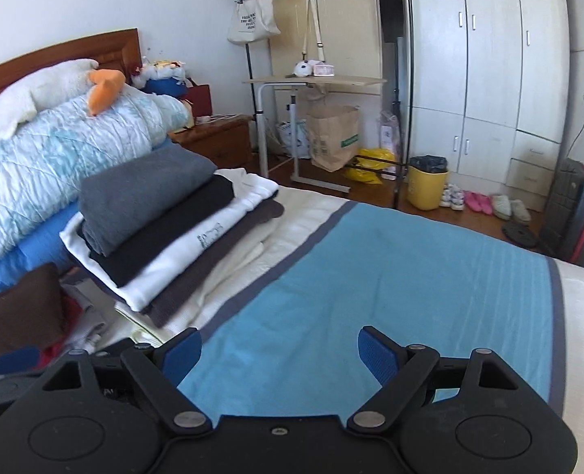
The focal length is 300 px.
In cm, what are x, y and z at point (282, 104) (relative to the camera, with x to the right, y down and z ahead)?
(-5.7, -91.0, 193.6)

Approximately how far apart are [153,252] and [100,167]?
0.32 meters

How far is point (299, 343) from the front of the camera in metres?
0.40

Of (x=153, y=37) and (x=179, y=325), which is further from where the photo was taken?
(x=153, y=37)

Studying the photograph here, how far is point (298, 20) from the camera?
165.6 centimetres

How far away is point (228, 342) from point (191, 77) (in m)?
1.52

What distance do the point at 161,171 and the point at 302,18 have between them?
183.2 centimetres

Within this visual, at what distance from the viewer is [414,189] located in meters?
1.49

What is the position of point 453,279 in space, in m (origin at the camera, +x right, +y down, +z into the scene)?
(0.288, 0.069, 0.481)

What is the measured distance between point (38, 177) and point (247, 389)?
58.4 cm

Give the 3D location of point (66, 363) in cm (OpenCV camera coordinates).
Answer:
(-6.6, 3.6, 6.4)

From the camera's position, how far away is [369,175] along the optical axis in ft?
5.86

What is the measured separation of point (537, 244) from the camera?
116.6 centimetres

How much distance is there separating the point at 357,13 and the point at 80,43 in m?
1.53

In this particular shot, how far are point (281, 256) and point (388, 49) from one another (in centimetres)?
163.7

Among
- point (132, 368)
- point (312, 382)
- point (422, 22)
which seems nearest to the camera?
point (132, 368)

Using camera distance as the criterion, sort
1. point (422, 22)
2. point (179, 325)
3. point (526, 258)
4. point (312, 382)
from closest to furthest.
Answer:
point (312, 382) < point (179, 325) < point (526, 258) < point (422, 22)

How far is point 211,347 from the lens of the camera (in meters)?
0.41

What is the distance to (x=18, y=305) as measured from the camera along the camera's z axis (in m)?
0.31

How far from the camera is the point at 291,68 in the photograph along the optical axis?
1.88 m

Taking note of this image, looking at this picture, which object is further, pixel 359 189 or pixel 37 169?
pixel 359 189

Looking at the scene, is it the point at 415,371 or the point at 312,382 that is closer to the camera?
the point at 415,371

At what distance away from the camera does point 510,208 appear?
4.660 ft
